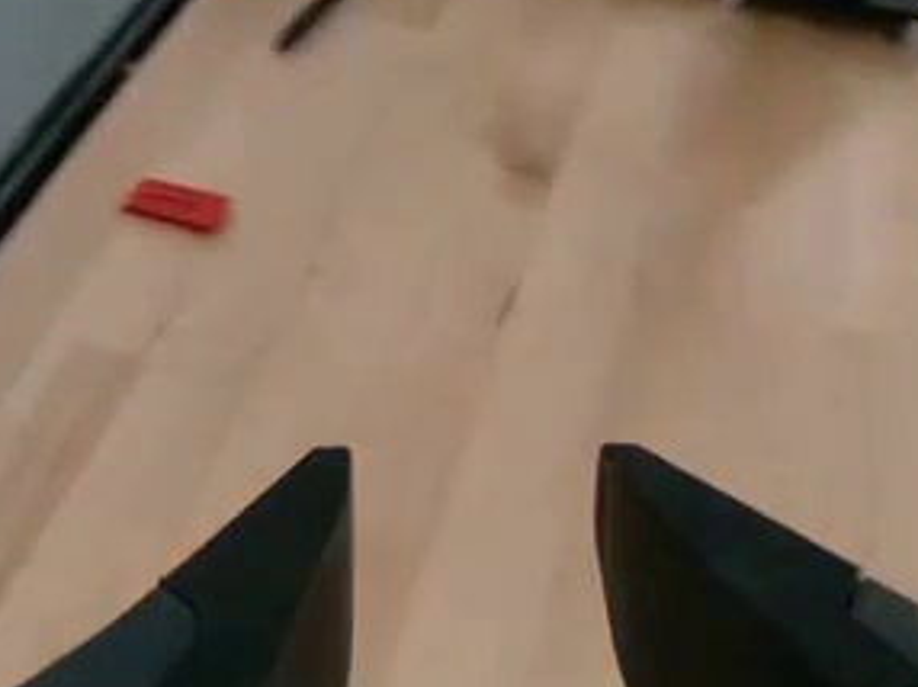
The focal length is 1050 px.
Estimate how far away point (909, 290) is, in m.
0.486
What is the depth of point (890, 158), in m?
0.541
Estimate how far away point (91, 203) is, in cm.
50.6
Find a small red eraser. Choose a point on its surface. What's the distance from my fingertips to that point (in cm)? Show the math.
Where the fingertips would meet: pixel (497, 498), depth ~ 10.9 cm
Small red eraser: pixel (178, 207), depth ~ 49.8 cm
Forward = object depth - fingertip depth = 49.8 - 10.9 = 38.9 cm
Right of the fingertips ~ -11.5 cm
Down from the fingertips ~ -7.3 cm
Distance = sqrt(forward**2 + right**2 + down**2) = sqrt(38.9**2 + (-11.5)**2 + (-7.3)**2) = 41.2 cm
